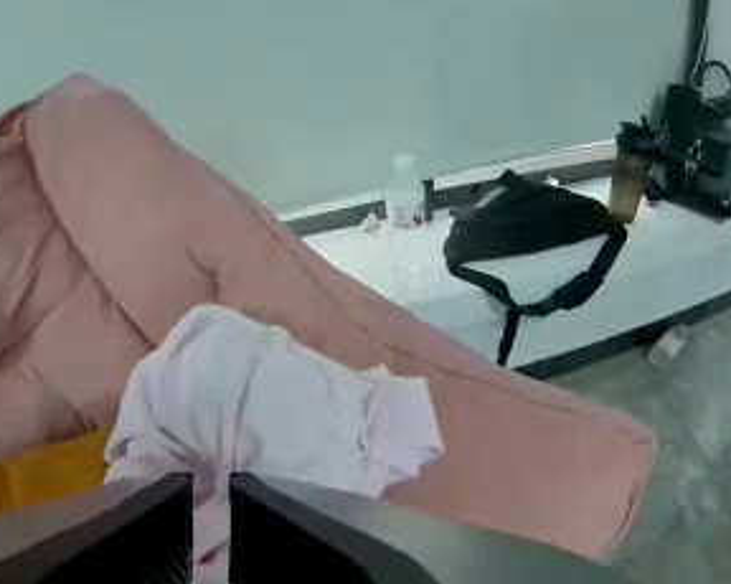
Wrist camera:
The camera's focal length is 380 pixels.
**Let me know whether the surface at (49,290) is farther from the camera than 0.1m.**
yes

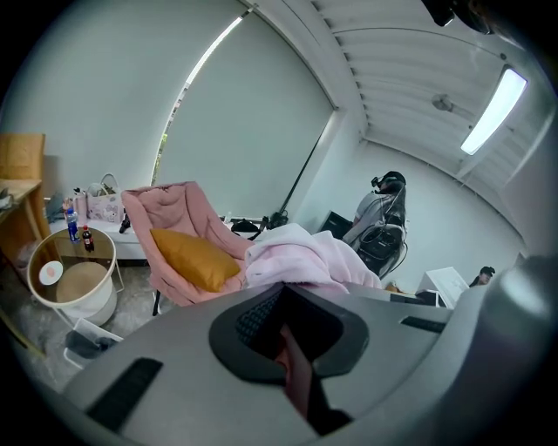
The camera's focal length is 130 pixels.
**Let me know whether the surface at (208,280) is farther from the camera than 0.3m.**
yes

